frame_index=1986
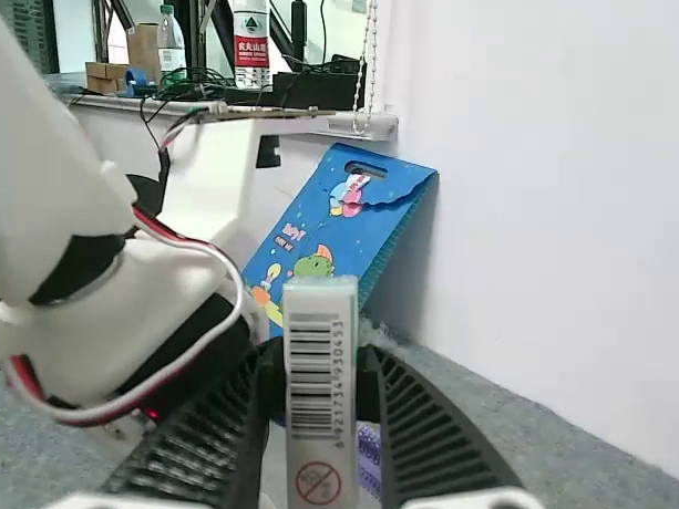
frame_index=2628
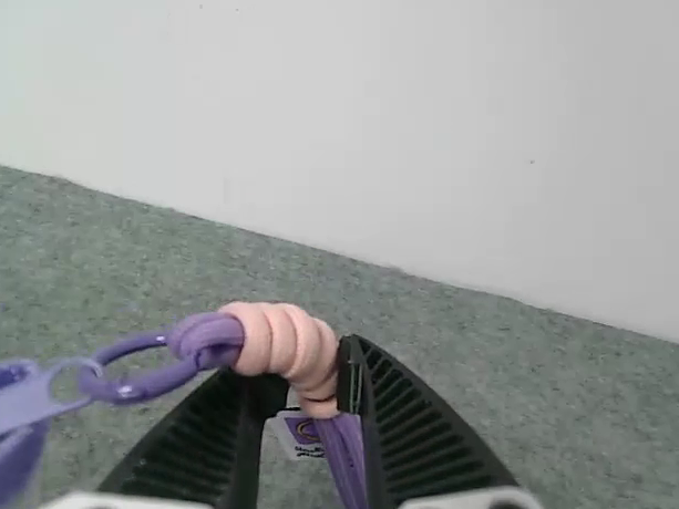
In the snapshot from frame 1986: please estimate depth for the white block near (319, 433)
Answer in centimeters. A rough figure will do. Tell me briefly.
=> Close to 12 cm.
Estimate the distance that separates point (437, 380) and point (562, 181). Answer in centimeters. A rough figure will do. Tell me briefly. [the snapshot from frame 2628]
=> Just about 18 cm.
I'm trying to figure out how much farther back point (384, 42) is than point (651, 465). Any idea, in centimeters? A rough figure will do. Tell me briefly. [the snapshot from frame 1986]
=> Around 17 cm, I think.
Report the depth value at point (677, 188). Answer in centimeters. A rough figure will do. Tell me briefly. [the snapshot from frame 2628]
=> Maybe 38 cm.
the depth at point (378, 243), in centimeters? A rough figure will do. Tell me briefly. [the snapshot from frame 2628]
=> Maybe 44 cm.
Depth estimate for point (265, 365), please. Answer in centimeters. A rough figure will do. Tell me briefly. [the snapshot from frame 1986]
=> I'd estimate 11 cm.
